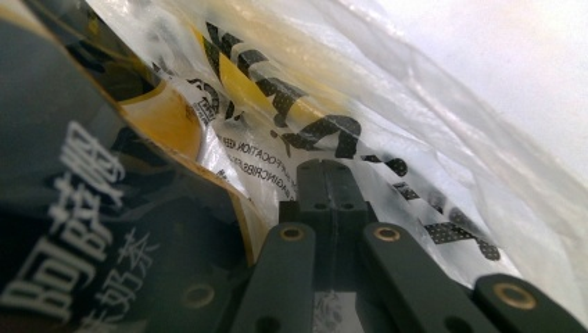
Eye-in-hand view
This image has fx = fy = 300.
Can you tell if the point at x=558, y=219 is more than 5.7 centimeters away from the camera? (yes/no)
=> yes
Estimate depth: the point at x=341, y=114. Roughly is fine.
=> 11 centimeters.
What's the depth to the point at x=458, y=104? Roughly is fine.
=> I'd say 10 centimeters.
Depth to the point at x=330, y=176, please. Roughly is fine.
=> I'd say 10 centimeters.
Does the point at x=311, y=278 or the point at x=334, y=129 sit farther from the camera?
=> The point at x=334, y=129 is further.
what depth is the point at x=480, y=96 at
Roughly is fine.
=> That's 11 centimeters.
